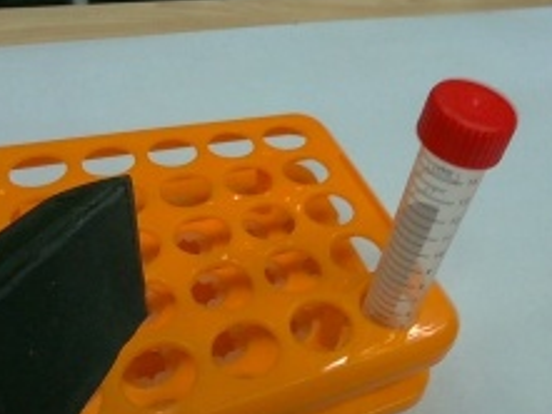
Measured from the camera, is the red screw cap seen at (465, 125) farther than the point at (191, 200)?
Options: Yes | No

No

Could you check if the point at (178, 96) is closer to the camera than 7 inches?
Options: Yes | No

No

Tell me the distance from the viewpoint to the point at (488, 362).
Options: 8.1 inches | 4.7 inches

8.1 inches

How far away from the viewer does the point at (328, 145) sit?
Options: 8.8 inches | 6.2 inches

8.8 inches

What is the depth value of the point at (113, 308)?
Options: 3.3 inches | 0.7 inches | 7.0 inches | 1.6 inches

3.3 inches

